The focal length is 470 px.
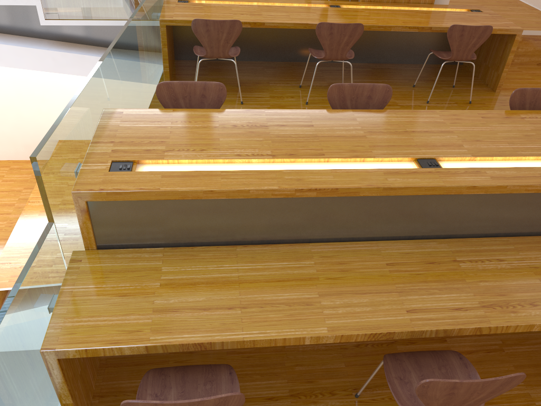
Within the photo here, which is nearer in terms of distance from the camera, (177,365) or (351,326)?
(351,326)

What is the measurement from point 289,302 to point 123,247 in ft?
2.60

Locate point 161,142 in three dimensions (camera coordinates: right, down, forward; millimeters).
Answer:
(-516, -285, 2228)

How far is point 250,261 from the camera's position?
2068 mm

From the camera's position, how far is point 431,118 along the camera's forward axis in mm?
2615

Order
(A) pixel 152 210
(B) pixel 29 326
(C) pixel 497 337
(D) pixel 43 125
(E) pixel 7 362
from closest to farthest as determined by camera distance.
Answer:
(E) pixel 7 362
(B) pixel 29 326
(A) pixel 152 210
(C) pixel 497 337
(D) pixel 43 125

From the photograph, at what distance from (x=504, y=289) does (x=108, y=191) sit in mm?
1724

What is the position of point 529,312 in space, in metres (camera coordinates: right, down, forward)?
(1.06, 0.45, 1.92)

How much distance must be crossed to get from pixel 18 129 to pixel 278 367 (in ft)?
27.8

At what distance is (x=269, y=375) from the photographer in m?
2.30

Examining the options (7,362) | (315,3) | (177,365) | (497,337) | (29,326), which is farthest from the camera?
(315,3)

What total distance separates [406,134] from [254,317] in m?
1.27

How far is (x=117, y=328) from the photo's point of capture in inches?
68.7

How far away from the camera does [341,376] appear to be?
2319mm

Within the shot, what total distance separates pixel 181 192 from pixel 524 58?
15.7ft

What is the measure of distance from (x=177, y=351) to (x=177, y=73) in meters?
3.30

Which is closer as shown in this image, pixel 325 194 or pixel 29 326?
pixel 29 326

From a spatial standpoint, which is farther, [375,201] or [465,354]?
[465,354]

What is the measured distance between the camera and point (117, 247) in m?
2.10

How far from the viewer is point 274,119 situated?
8.18ft

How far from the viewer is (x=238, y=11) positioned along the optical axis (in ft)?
13.4

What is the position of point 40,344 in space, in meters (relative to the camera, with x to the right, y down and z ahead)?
(-0.91, 0.56, 1.85)

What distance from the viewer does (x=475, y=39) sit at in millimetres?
3929
